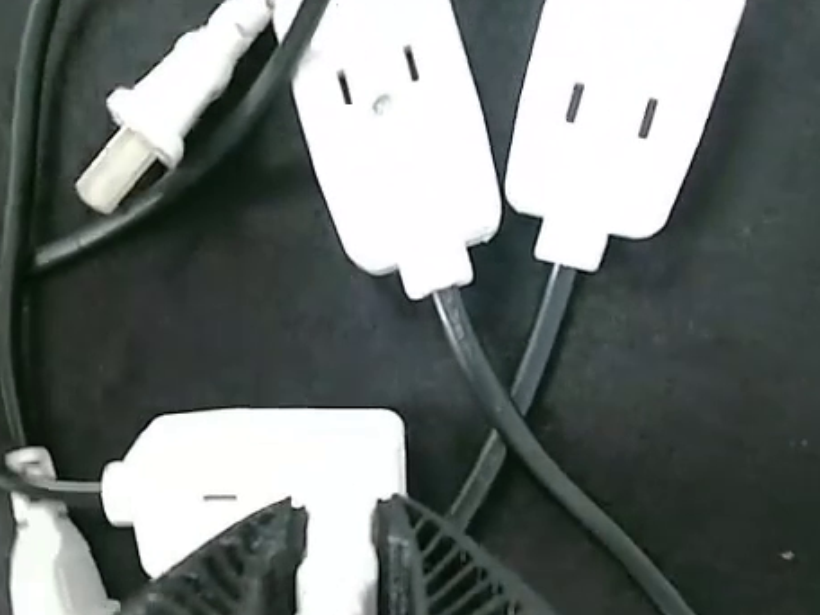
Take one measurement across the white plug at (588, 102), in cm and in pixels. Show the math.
True span: about 2.9 cm
Opposite edges: (523, 86), (702, 132)
Apparent span = sqrt((702 - 523)^2 + (132 - 86)^2) = 185 px
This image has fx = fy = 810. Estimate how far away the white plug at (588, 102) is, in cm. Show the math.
Depth = focal length * true span / apparent span = 810 * 2.9 / 185 = 12.7 cm
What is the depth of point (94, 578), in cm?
16.3
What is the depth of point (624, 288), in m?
0.150
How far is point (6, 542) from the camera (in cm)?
17.5
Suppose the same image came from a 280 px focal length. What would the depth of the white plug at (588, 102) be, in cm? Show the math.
Depth = focal length * true span / apparent span = 280 * 2.9 / 185 = 4.4 cm
